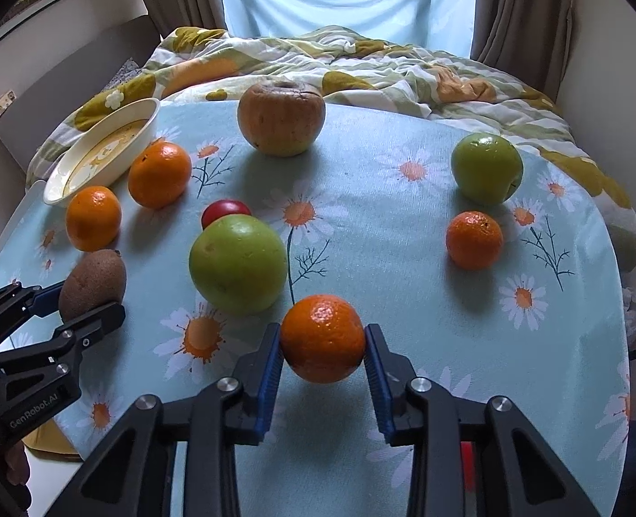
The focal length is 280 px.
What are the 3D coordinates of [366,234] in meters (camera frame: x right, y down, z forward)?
(0.031, -0.016, 0.177)

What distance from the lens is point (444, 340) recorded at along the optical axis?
13.5 centimetres

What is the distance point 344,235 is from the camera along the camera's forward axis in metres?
0.178

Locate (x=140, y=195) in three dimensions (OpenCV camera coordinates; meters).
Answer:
(-0.141, -0.051, 0.183)

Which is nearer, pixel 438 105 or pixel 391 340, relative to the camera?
pixel 391 340

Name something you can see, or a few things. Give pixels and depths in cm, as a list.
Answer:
- quilt [365, 63]: 77.4 cm
- smaller green apple [486, 167]: 15.1 cm
- small orange mandarin [322, 339]: 9.9 cm

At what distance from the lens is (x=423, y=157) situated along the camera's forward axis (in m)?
0.213

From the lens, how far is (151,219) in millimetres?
205

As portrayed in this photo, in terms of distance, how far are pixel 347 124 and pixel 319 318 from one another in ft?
0.695

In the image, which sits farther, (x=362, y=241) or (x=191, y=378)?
(x=362, y=241)

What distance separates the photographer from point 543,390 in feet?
0.355

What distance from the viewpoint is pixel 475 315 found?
0.140 m

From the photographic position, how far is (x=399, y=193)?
0.633 ft

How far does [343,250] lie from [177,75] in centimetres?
91.5

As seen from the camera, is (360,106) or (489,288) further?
(360,106)

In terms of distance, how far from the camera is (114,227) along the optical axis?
0.615ft

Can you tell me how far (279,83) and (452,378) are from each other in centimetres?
24.3

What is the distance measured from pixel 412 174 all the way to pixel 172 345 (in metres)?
0.211
